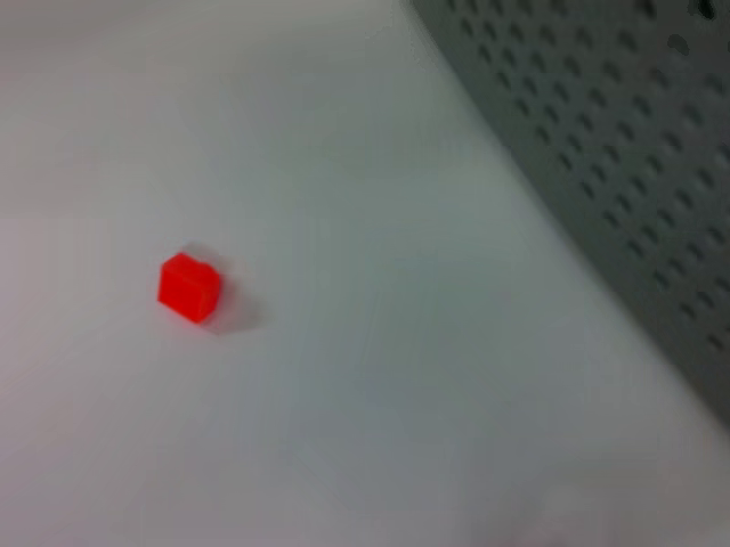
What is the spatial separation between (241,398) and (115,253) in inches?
2.62

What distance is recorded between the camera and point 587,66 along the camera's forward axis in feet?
0.525

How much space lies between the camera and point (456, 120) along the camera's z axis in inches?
9.72

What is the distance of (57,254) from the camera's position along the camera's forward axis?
0.235 metres

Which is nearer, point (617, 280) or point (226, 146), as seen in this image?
point (617, 280)

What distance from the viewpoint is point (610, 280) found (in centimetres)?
21.4

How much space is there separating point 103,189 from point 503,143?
0.139 metres

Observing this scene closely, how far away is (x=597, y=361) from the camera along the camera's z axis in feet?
0.718

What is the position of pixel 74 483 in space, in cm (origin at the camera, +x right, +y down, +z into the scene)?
(-9.0, 6.3, 21.2)

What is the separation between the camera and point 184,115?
250 mm

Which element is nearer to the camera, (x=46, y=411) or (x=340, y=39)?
(x=46, y=411)

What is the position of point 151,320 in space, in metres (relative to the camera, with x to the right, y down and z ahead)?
(-0.072, 0.015, 0.227)

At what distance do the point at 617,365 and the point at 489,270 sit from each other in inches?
1.95

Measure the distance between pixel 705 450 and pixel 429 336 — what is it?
89mm

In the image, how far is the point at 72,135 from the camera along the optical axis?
248 millimetres

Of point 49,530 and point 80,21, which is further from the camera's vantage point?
point 80,21

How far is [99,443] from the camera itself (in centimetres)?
21.6

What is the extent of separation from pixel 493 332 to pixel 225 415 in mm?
89

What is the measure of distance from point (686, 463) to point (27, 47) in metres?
0.269

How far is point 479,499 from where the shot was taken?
8.15 inches

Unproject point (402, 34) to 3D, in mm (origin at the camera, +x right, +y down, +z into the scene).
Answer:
(11, -90, 258)
